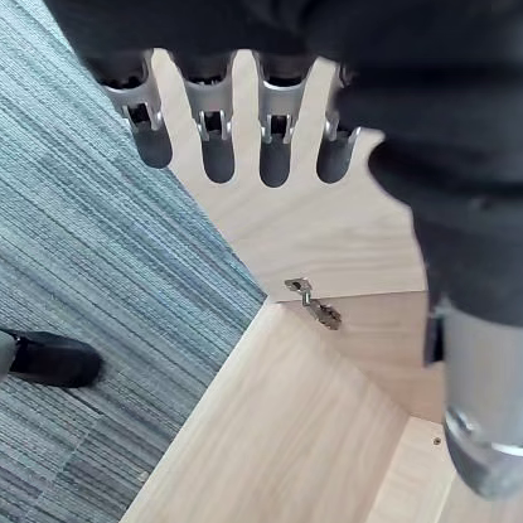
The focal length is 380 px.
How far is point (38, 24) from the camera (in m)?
0.613
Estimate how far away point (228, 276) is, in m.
0.699
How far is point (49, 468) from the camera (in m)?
0.536
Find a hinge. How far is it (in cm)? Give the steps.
Position in the image: (320, 311)
Edge pixels: (291, 279), (338, 328)
Span in pixels = sqrt((338 - 291)^2 + (328 - 279)^2) = 68 px
Actual span ≈ 10.6 cm
Depth = focal length * actual span / span in pixels = 380 * 10.6 / 68 = 59.2 cm
